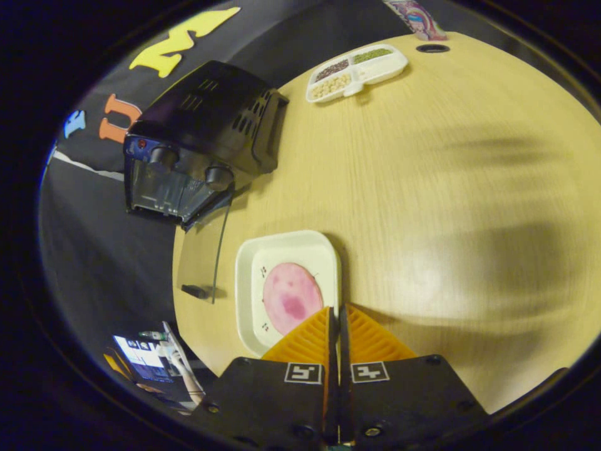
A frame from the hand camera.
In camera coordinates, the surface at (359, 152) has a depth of 173 mm.
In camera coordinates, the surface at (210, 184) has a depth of 222 mm.
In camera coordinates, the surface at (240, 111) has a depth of 228 mm.
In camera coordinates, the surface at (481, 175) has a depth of 93 mm.
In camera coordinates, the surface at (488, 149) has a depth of 88 mm.
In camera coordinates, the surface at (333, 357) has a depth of 80 mm.
